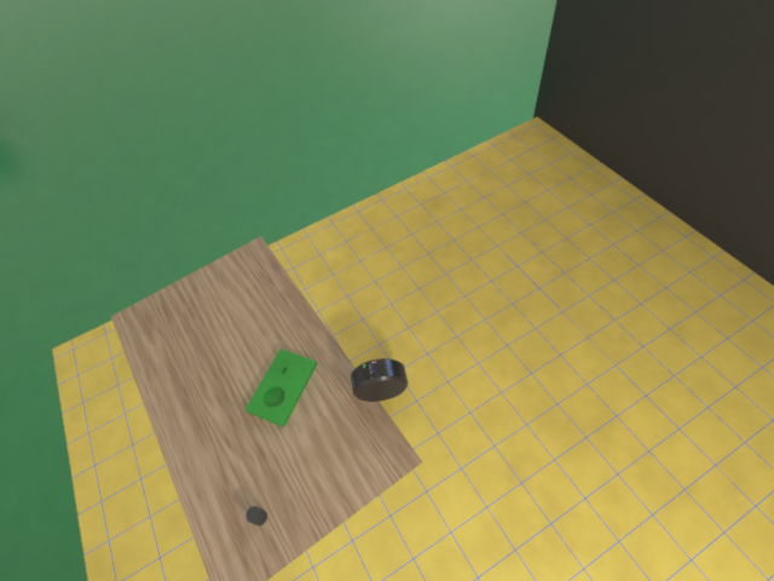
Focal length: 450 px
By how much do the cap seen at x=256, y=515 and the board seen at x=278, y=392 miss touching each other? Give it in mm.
117 millimeters.
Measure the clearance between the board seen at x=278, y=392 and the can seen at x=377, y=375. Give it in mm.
82 millimeters.
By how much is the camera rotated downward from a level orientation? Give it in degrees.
55°.
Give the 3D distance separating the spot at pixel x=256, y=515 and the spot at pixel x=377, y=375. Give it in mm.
246 millimeters.
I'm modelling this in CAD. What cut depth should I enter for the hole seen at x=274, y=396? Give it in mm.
9 millimeters.
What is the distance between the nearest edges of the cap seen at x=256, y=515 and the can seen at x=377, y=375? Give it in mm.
197 millimeters.
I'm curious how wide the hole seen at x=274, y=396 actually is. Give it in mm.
35 millimeters.
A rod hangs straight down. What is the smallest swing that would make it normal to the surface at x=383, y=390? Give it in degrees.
90°.
